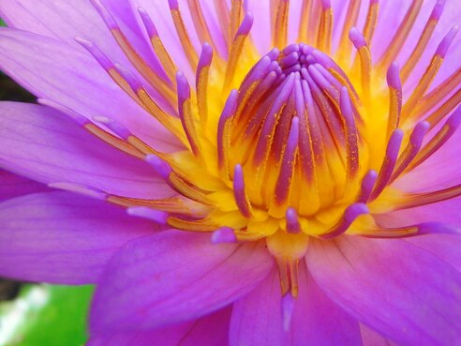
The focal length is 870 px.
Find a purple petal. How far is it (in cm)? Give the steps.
Pixel: (174, 280)
Edges: (94, 303), (270, 256)
Span in the image = √((270 - 94)² + (303 - 256)²) = 182 px
Real span ≈ 2.8 cm
Distance = focal length · real span / span in the image = 870 · 2.8 / 182 = 13.4 cm
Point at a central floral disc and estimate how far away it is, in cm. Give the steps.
Pixel: (295, 132)
Edges: (295, 209), (297, 44)
Span in the image = √((297 - 295)² + (209 - 44)²) = 165 px
Real span ≈ 2.9 cm
Distance = focal length · real span / span in the image = 870 · 2.9 / 165 = 15.3 cm
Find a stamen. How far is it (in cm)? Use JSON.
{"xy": [453, 190], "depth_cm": 14.1}
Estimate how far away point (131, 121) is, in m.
0.161
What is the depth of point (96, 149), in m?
0.152
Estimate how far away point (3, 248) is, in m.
0.133
